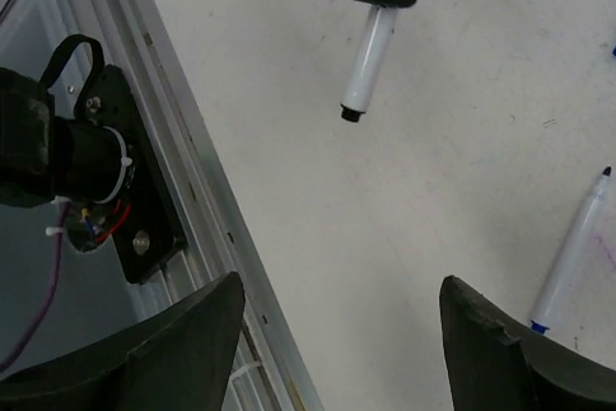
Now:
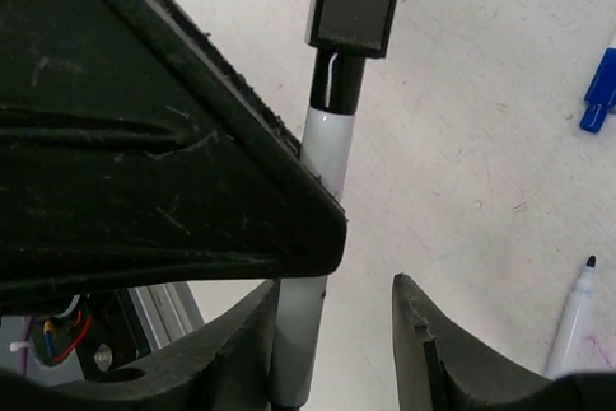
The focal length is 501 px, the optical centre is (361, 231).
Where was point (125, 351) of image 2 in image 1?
[162, 237]
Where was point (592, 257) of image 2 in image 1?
[608, 168]
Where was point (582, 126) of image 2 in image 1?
[614, 53]
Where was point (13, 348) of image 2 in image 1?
[48, 232]
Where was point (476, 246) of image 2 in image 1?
[506, 155]
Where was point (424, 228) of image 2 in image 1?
[460, 137]
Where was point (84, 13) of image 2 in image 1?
out of view
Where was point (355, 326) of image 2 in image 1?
[387, 221]
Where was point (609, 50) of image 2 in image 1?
out of view
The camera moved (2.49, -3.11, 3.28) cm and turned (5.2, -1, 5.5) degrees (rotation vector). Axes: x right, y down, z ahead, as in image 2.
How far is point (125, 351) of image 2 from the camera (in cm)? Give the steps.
In image 1: (162, 237)
Lens distortion: small
Without the rotation = (162, 237) rotated by (-5.2, 1, -5.5) degrees = (174, 301)
Parallax in y = 301 - 351 = -50 px
Pixels from centre = 301 - 231 = 70 px
Depth = (focal length × move down - pixels from centre × move ahead) / parallax = (501 × (-3.11) - 70 × 3.28) / (-50) = (-1558.11 - 229.6) / (-50) = -1787.71 / (-50) = 35.8 cm
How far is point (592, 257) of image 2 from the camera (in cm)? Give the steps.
In image 1: (608, 168)
Lens distortion: small
Without the rotation = (608, 168) rotated by (-5.2, 1, -5.5) degrees = (612, 190)
Parallax in y = 190 - 257 = -67 px
Pixels from centre = 190 - 231 = -41 px
Depth = (focal length × move down - pixels from centre × move ahead) / parallax = (501 × (-3.11) - (-41) × 3.28) / (-67) = (-1558.11 - (-134.48)) / (-67) = -1423.63 / (-67) = 21.2 cm
